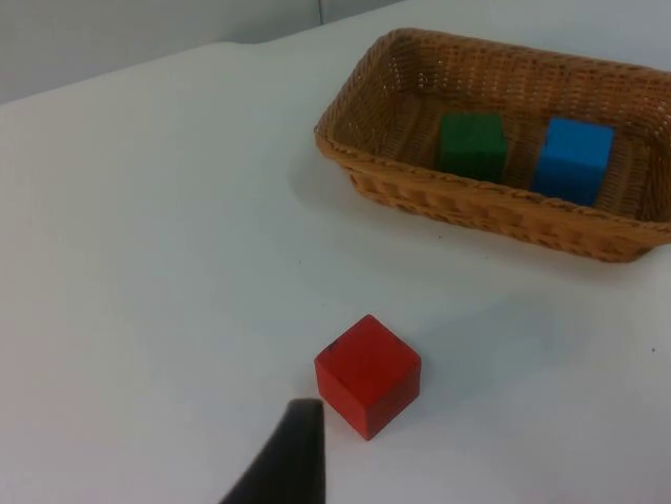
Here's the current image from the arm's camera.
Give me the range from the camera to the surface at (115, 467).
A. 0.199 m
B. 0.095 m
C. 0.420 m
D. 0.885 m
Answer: C. 0.420 m
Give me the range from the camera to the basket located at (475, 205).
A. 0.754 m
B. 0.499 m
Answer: B. 0.499 m
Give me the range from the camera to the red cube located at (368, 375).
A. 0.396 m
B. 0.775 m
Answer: A. 0.396 m
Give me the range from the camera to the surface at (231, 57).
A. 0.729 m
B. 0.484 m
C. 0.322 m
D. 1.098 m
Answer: A. 0.729 m
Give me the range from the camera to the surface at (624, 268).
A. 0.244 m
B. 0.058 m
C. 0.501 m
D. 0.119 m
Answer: C. 0.501 m
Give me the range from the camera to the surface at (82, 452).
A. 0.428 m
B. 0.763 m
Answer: A. 0.428 m
